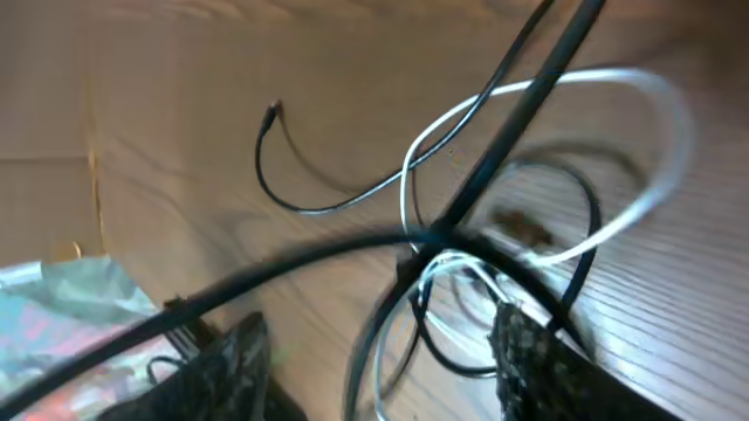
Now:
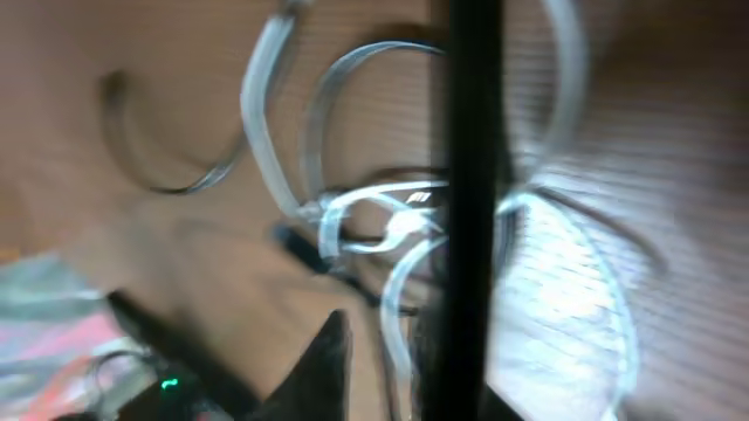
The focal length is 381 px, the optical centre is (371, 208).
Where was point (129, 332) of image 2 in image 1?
[180, 340]
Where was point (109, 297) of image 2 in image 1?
[165, 305]
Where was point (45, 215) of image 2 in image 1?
[121, 221]
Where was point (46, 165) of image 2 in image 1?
[149, 177]
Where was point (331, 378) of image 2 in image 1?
on the gripper
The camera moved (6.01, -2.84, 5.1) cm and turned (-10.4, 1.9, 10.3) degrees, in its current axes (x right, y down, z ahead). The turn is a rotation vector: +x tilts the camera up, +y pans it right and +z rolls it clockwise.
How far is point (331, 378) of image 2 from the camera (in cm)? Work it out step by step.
In image 1: it moves with the camera, so can't triangulate
Depth by eye ≈ 7.3 cm
